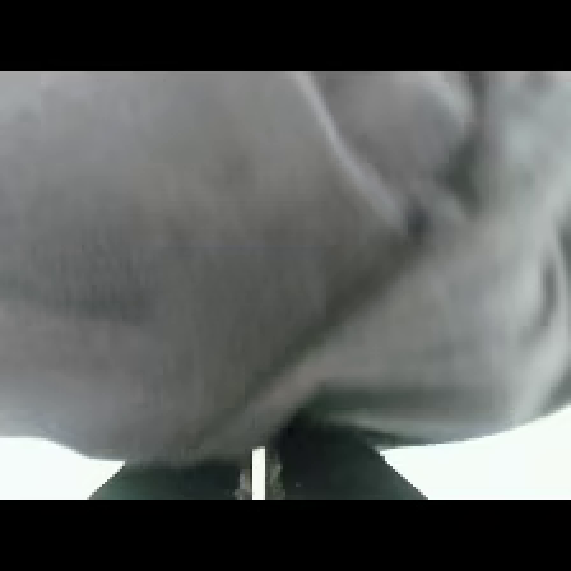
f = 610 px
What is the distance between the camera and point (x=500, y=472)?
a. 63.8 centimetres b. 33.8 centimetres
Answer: b. 33.8 centimetres
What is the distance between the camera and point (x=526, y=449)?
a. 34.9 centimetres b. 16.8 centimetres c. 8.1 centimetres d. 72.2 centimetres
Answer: a. 34.9 centimetres
